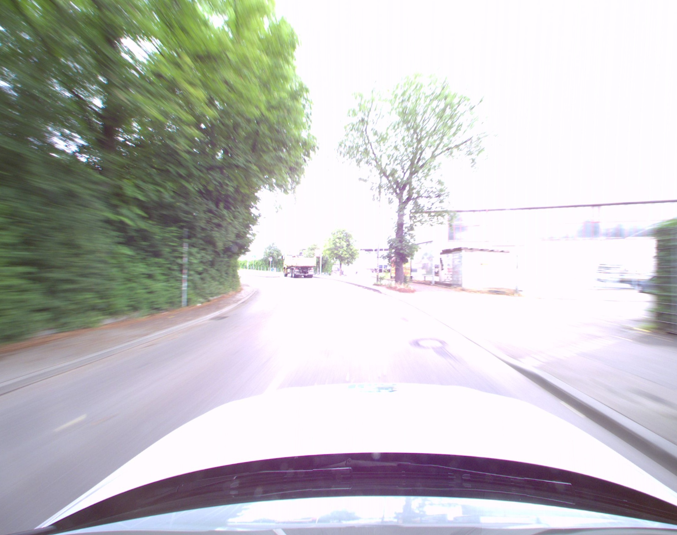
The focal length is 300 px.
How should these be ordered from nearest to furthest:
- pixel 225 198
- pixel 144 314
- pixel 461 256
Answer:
pixel 144 314 < pixel 225 198 < pixel 461 256

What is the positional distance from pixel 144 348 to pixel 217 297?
9171mm

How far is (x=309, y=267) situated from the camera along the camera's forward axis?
38.8 metres

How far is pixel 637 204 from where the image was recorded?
31.3 m

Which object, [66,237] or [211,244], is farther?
[211,244]

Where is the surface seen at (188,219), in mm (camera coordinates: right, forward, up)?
(-5963, 13029, 1909)

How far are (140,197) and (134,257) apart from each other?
2.01m

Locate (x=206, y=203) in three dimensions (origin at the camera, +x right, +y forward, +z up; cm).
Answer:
(-589, 1458, 287)

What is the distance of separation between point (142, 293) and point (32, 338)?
10.9ft

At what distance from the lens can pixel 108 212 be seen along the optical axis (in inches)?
373

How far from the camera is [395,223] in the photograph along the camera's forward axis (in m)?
19.1

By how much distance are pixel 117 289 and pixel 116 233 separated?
1672mm

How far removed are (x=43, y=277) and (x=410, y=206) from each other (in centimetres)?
1618

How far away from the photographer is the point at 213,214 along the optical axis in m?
16.1

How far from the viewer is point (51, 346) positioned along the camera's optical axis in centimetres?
642

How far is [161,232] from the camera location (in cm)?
1121

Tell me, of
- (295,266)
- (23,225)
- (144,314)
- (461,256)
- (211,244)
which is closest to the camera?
(23,225)

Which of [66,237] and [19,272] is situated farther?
[66,237]

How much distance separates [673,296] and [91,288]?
538 inches

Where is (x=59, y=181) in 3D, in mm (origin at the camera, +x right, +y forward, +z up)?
(-5855, 7130, 1805)

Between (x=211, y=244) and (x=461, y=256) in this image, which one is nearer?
(x=211, y=244)

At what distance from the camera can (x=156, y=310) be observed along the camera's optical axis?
34.9 ft

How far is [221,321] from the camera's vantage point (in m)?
9.87
